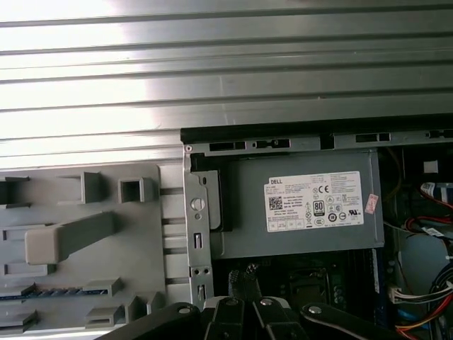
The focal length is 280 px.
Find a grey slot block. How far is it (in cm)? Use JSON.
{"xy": [49, 244], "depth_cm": 22.8}
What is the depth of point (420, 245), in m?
0.374
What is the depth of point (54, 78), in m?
0.379
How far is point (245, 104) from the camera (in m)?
0.381
